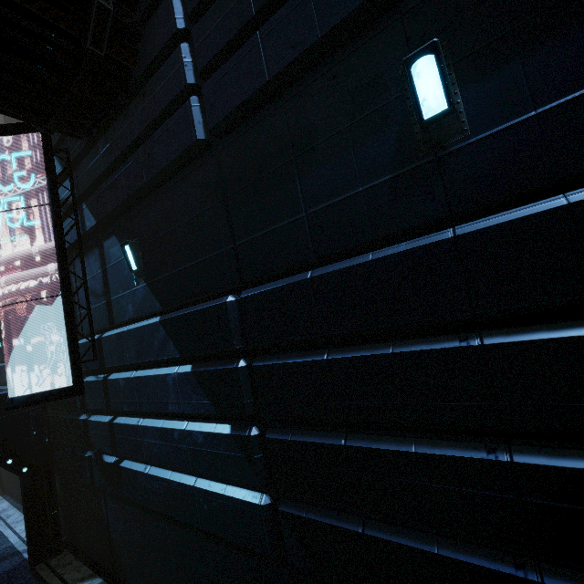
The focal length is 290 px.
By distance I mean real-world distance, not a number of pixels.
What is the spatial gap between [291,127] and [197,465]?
5.26 m

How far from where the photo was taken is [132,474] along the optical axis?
6023mm

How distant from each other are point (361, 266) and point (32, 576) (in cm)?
1207

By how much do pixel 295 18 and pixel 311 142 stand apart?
1.36 m

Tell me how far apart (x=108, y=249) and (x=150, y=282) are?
190 cm

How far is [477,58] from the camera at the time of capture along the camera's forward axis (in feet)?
8.38

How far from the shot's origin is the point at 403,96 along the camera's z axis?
9.57 ft

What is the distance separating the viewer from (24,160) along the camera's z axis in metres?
11.1

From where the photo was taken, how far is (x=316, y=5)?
3.19 m

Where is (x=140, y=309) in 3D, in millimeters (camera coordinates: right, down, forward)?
(-3124, 366, 6004)

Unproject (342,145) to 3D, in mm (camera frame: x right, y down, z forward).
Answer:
(574, -1660, 3311)

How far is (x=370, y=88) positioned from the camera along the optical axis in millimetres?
3105

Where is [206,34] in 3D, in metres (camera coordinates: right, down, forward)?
(-1.23, -3.72, 4.21)

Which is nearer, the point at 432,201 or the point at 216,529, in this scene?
the point at 432,201

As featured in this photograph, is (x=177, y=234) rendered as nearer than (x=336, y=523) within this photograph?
No

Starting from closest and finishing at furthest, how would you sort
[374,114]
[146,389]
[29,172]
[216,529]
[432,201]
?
[432,201] < [374,114] < [216,529] < [146,389] < [29,172]

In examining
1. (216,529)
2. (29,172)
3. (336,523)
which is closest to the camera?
(336,523)

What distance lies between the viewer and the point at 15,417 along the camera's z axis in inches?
330

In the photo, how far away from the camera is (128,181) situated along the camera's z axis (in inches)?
222

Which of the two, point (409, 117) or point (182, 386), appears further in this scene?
point (182, 386)

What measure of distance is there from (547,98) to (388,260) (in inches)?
67.6

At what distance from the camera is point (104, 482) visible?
683 cm

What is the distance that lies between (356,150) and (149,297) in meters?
4.68
